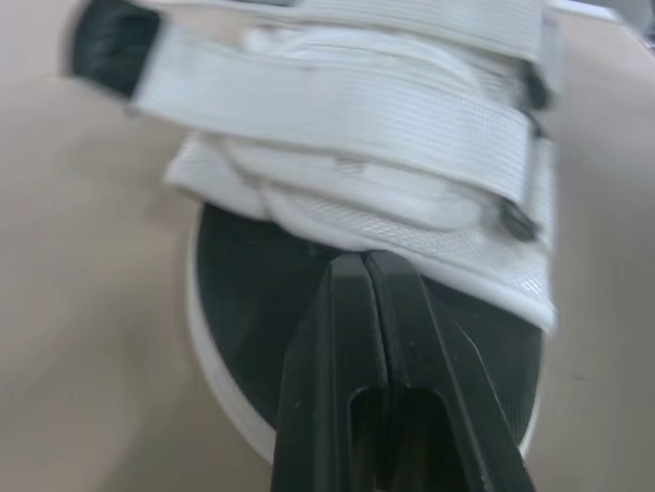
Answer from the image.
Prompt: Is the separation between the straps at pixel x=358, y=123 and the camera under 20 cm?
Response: Yes

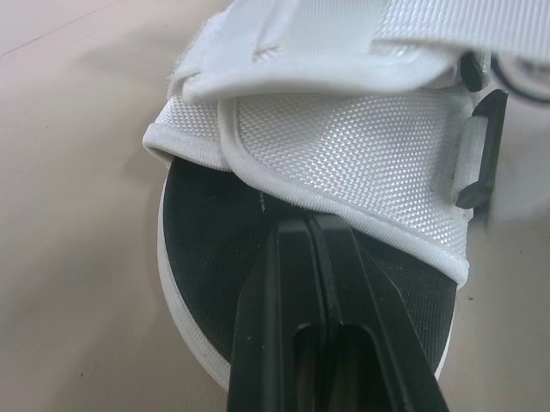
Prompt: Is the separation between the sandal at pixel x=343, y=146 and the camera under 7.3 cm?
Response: No

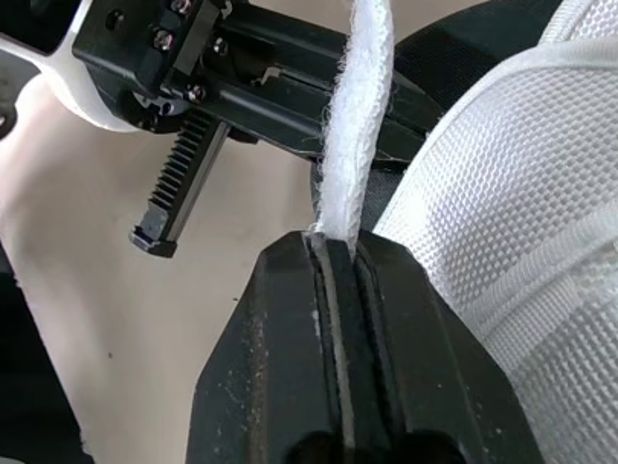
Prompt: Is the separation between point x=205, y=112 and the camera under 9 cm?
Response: No

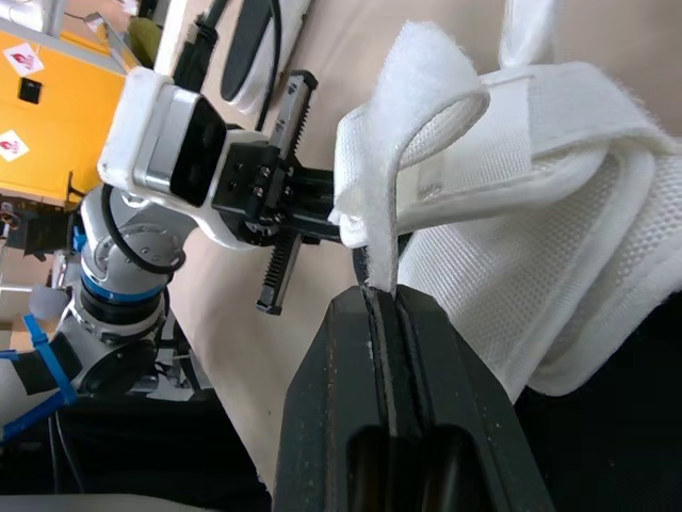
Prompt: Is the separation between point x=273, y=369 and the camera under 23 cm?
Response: No

